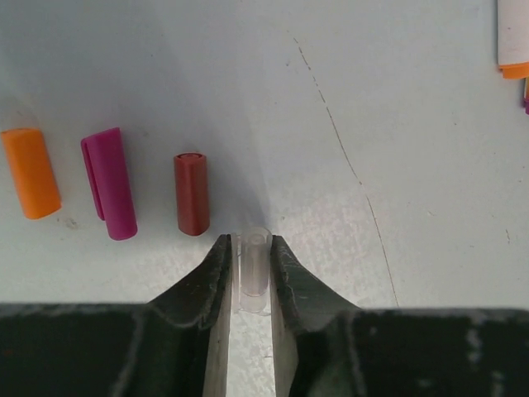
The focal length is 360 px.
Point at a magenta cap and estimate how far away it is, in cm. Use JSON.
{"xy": [102, 148], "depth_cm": 12.2}
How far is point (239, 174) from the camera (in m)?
0.145
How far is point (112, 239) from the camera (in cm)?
13.7
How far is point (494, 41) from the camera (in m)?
0.144
